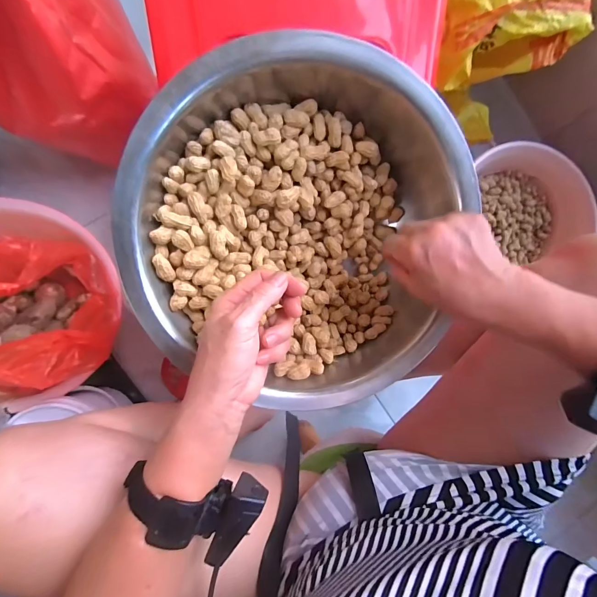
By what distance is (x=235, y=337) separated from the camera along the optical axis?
0.245 metres

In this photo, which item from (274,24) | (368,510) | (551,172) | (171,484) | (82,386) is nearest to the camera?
(171,484)

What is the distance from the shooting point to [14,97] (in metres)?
0.452

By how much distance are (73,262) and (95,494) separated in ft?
1.345

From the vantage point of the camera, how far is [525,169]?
72.8 centimetres

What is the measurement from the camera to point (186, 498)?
24.8 centimetres

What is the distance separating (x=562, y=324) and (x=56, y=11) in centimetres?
60.7

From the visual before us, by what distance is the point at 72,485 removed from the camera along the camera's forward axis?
0.918 ft

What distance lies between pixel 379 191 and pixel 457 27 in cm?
30.2

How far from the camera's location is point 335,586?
0.848 ft

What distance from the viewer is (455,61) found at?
0.513m

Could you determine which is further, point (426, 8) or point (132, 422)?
point (426, 8)

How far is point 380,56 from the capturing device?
0.959 ft

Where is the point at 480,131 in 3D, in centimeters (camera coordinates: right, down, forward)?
(39.3, -36.0, 71.8)

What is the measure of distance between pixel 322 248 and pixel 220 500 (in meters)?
0.282

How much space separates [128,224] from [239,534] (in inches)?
11.12

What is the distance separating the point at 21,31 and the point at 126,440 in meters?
0.467

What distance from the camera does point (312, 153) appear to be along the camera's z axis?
344 millimetres

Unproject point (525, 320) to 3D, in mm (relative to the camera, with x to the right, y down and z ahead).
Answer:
(176, 18, 254)

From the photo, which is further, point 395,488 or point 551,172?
point 551,172

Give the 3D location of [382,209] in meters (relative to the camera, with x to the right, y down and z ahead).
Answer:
(0.099, -0.104, 0.391)

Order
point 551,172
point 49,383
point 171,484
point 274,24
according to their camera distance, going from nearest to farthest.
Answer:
1. point 171,484
2. point 274,24
3. point 49,383
4. point 551,172

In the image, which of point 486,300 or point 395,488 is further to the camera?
point 395,488
